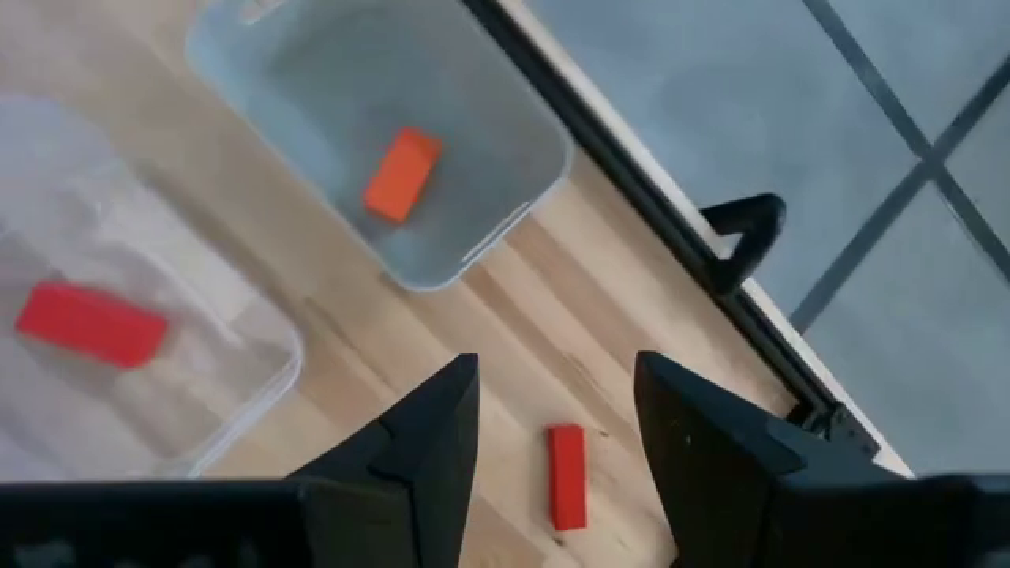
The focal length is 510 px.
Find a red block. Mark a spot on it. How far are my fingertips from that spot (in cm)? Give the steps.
Where the fingertips would meet: at (564, 372), depth ≈ 10.9 cm
Red block: at (74, 316), depth ≈ 28.8 cm
Ahead = object depth − fingertip depth = 28.8 − 10.9 = 17.9 cm
Right of the fingertips ≈ -26.1 cm
Down from the fingertips ≈ -0.1 cm
Distance = √(ahead² + right² + down²) = √(17.9² + (-26.1)² + (-0.1)²) = 31.6 cm
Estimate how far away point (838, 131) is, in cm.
155.9
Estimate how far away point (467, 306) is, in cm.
38.0
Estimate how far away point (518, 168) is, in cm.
38.2
